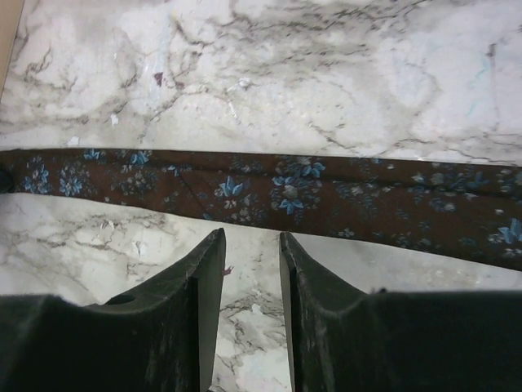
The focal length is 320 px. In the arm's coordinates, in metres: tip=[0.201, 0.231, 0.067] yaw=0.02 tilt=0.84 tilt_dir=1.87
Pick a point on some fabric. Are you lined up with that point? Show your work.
Fabric: pixel (453, 210)
Going straight down, the gripper lands at: (279, 223)
Error right in the picture ≈ 0.096 m
Error up in the picture ≈ 0.009 m
Picture right, in the arm's axes = (cos(yaw), sin(yaw)) = (cos(0.02), sin(0.02)) = (1.000, 0.020)
Picture up, in the arm's axes = (-sin(yaw), cos(yaw)) = (-0.020, 1.000)
Move = error right × picture right + error up × picture up = 0.096 × (1.000, 0.020) + 0.009 × (-0.020, 1.000) = (0.096, 0.011) m
New position = tip + move = (0.201, 0.231) + (0.096, 0.011) = (0.297, 0.242) m
Length of the move = √(0.096² + 0.011²) = 0.097 m
Lined up (within 0.02 m)? 0.097 ≥ 0.02, so no
